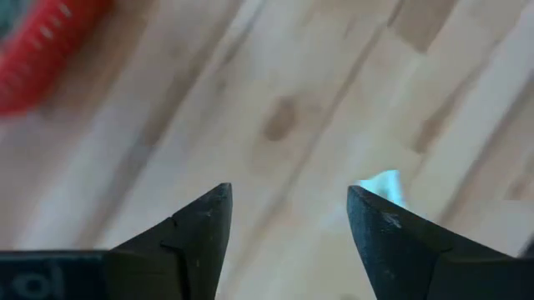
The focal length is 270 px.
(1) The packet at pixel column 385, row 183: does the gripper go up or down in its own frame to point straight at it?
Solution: It's down in the gripper's frame.
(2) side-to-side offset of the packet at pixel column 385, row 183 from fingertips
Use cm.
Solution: 8.1 centimeters right or so.
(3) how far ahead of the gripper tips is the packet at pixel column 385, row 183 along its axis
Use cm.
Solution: That'd be 9.4 centimeters.
